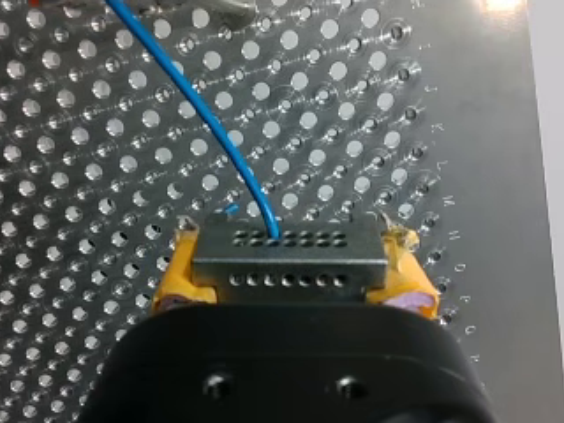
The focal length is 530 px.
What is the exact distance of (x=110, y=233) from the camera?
0.309 metres

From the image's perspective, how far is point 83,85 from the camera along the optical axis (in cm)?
28.4

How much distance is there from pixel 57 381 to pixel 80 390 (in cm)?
1.5

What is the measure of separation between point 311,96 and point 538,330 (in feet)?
0.677

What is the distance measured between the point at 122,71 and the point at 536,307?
281 millimetres

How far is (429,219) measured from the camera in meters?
0.316

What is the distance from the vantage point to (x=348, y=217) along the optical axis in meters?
0.321

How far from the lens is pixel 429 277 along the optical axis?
1.078 feet

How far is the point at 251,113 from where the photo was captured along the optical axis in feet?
0.962

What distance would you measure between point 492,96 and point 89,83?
217 millimetres

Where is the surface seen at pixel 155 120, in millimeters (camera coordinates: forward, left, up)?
(292, 68, 49)

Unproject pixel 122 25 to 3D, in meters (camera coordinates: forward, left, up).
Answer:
(0.275, 0.081, 0.094)

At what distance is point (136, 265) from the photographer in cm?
31.5

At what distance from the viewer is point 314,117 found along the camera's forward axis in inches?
11.94

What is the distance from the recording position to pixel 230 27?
27.2 cm

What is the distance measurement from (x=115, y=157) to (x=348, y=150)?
0.131m

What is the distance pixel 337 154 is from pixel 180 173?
3.56 inches

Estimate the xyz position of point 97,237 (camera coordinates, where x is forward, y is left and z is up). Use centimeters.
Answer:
(31.0, 10.7, -1.5)
